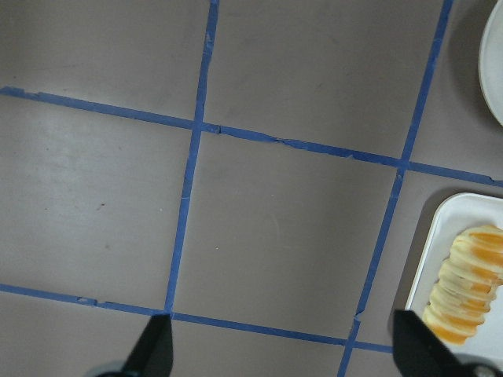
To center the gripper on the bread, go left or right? right
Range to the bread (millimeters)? 407
